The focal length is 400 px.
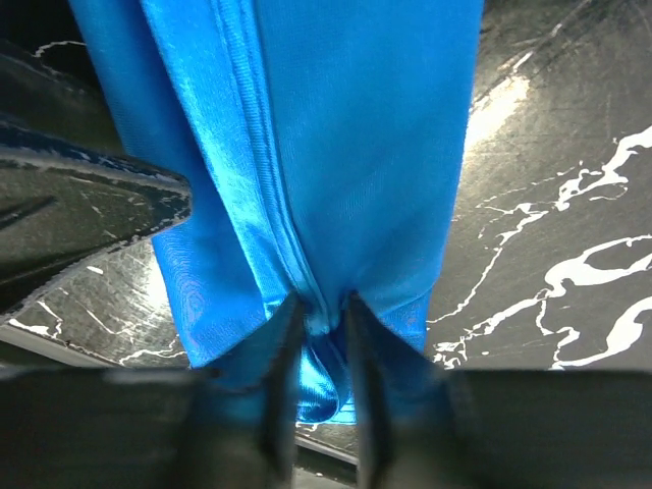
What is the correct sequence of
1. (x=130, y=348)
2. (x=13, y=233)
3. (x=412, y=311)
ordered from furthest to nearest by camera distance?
(x=130, y=348) → (x=412, y=311) → (x=13, y=233)

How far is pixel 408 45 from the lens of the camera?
0.09 meters

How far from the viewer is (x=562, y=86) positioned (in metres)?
0.10

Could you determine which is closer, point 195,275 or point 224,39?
point 224,39

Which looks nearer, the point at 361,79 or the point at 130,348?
the point at 361,79

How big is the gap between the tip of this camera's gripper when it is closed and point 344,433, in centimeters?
12.7

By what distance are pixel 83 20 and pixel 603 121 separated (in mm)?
127

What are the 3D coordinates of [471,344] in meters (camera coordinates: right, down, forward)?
(0.061, 0.041, 0.171)

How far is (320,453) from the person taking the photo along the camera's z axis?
0.864 ft

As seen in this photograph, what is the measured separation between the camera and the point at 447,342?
171 mm

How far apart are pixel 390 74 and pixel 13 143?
0.242 feet

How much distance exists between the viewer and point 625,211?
0.12m

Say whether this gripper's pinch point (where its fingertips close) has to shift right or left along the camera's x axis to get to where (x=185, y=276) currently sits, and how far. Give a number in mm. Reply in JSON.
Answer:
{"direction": "left", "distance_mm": 45}

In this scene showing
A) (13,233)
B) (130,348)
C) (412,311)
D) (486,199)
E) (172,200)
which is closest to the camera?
(13,233)

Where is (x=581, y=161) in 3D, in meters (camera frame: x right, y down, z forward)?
(0.071, -0.025, 0.111)

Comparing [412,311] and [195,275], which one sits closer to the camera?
[195,275]

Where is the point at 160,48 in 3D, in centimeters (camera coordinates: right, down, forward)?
(-3.7, -4.4, 8.6)

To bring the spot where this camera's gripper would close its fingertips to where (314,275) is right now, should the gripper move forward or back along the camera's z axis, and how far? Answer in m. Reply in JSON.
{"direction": "back", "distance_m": 0.026}

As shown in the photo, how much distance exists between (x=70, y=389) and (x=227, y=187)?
76 millimetres

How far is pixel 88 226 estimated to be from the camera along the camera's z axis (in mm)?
88

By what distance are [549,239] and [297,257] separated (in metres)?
0.08

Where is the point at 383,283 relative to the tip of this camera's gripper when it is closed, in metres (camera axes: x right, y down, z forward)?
(0.019, -0.008, -0.019)

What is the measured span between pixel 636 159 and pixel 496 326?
79mm

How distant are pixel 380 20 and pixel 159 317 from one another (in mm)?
145

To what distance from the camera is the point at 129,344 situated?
18.8cm

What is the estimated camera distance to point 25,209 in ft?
0.24

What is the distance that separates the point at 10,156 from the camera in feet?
0.21
